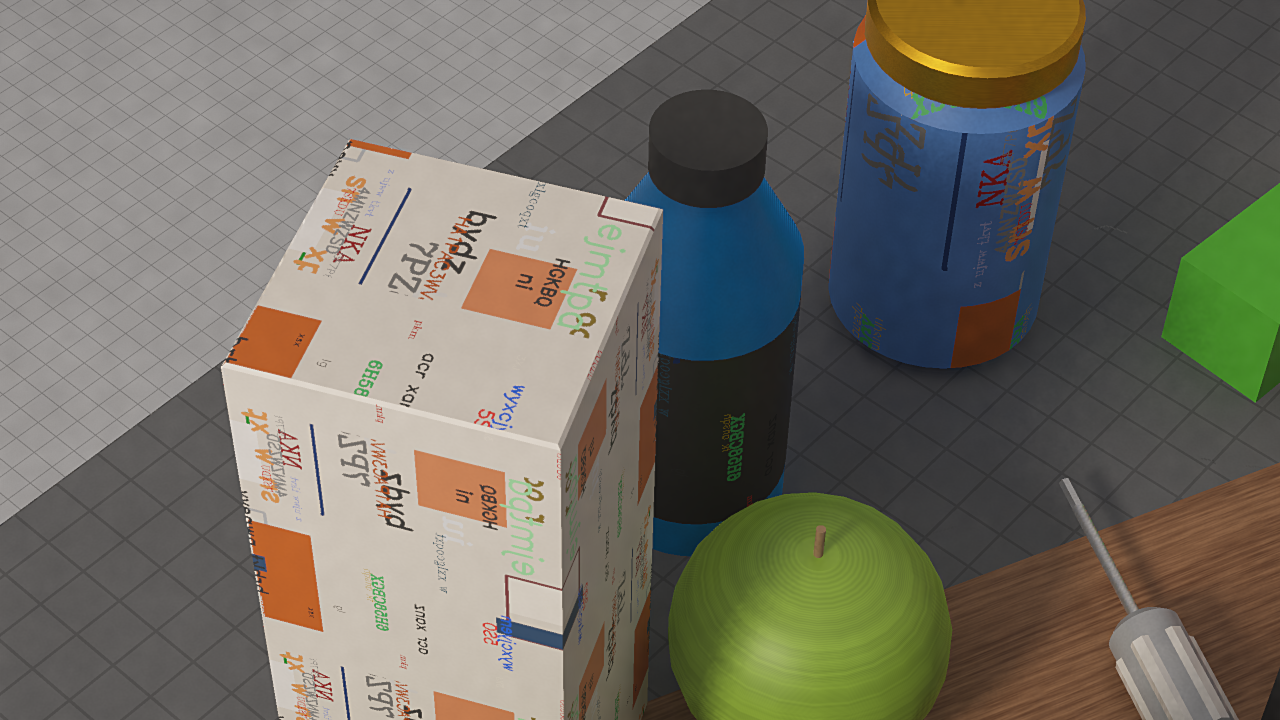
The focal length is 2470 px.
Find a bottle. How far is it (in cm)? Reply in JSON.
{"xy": [719, 315], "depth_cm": 63.6}
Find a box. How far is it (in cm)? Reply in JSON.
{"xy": [453, 446], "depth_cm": 49.7}
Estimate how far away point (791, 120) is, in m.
0.834
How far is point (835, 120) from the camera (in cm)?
83.4
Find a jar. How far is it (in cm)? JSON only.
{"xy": [953, 173], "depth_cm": 69.1}
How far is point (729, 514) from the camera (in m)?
0.698
